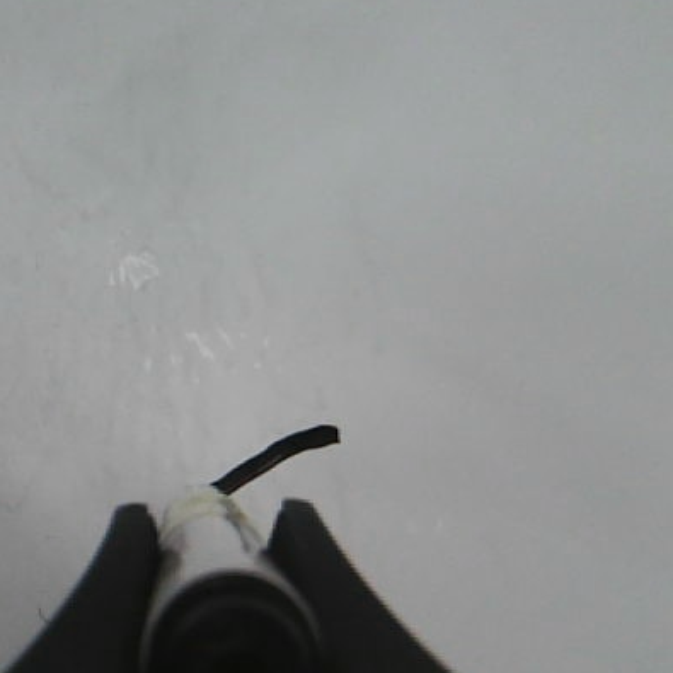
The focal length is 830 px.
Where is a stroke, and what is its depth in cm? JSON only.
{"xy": [276, 457], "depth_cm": 18.9}
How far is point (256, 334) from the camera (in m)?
0.20
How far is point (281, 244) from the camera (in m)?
0.20
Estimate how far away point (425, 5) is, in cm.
19.0
